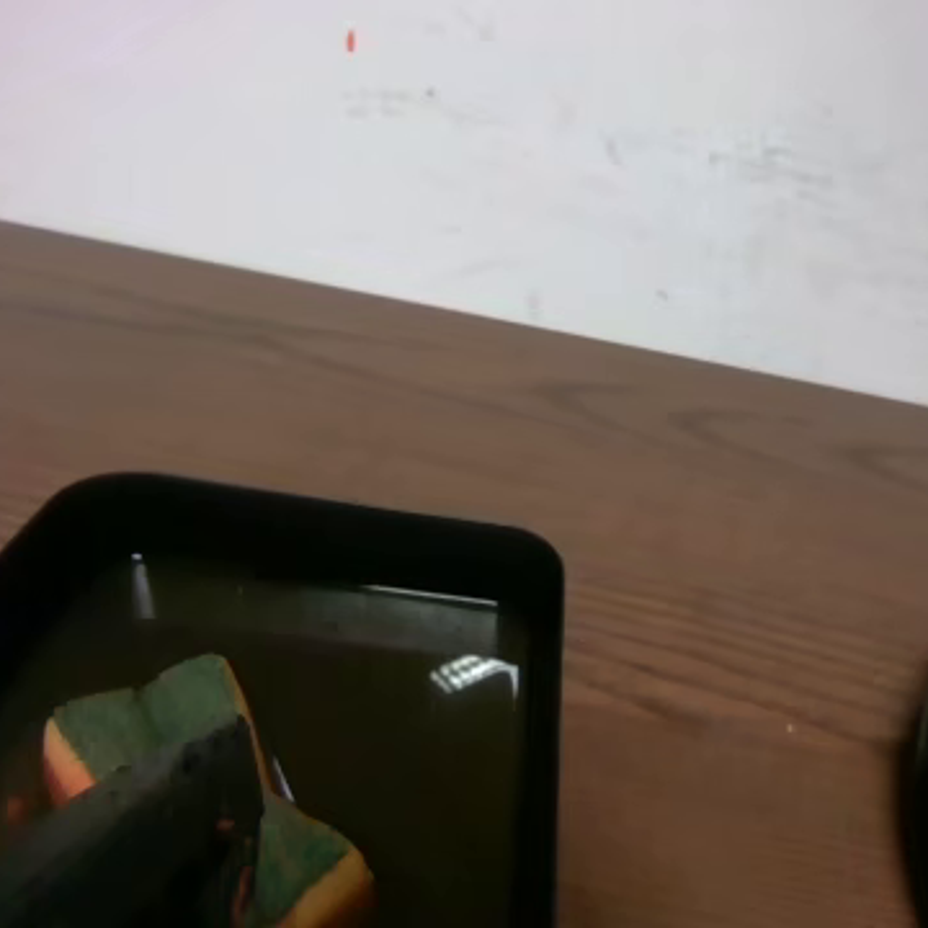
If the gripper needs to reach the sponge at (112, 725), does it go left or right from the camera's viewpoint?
Left.

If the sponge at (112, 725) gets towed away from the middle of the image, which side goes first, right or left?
Left.

